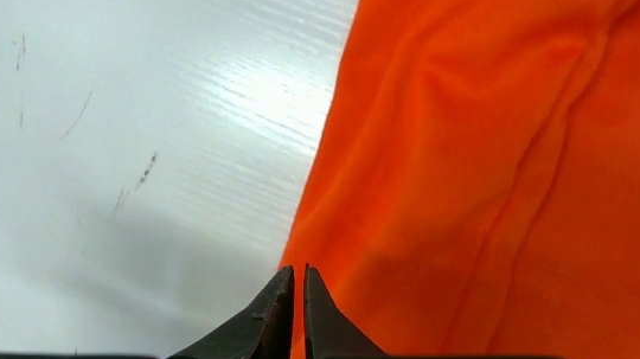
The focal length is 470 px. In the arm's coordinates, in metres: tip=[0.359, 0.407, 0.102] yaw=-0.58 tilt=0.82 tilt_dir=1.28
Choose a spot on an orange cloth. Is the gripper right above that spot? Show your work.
Orange cloth: at (493, 202)
Spot straight below the gripper: (350, 246)
Offset right in the picture ≈ 0.063 m
Offset up in the picture ≈ 0.022 m
Picture right, in the arm's axes = (cos(yaw), sin(yaw)) = (cos(-0.58), sin(-0.58)) = (0.836, -0.548)
Picture up, in the arm's axes = (-sin(yaw), cos(yaw)) = (0.548, 0.836)
Move = offset right · picture right + offset up · picture up = 0.063 · (0.836, -0.548) + 0.022 · (0.548, 0.836) = (0.065, -0.016) m
New position = tip + move = (0.359, 0.407) + (0.065, -0.016) = (0.424, 0.391) m
Distance to move = √(0.065² + (-0.016)²) = 0.067 m
Lined up (within 0.02 m)? 0.067 ≥ 0.02, so no
